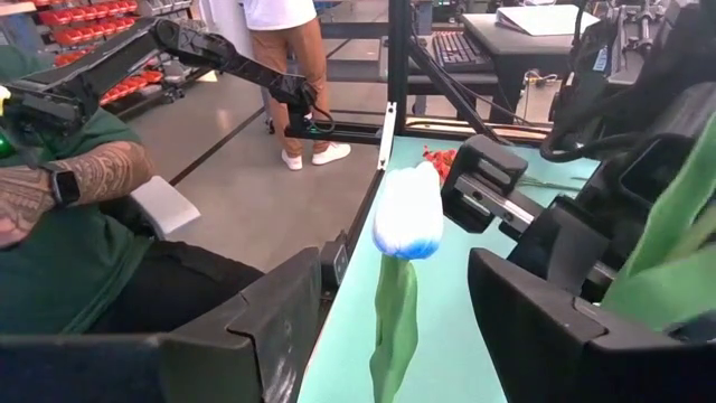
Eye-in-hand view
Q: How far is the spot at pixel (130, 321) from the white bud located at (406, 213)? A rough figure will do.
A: 81 cm
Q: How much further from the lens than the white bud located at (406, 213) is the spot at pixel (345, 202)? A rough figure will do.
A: 201 cm
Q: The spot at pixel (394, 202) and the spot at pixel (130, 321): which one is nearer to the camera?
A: the spot at pixel (394, 202)
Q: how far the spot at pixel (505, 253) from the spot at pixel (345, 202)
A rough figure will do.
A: 163 cm
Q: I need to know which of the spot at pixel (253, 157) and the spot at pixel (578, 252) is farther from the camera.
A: the spot at pixel (253, 157)
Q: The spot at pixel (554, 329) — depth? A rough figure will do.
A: 7 cm
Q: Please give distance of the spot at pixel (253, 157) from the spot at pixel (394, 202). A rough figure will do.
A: 267 cm
